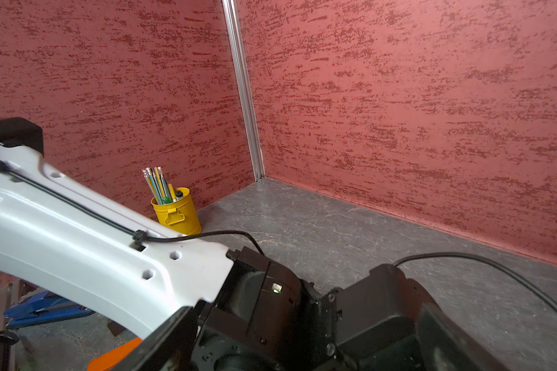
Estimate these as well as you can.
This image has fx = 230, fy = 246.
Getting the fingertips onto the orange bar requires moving 31.0 cm to the left, 28.5 cm down and 13.6 cm forward.
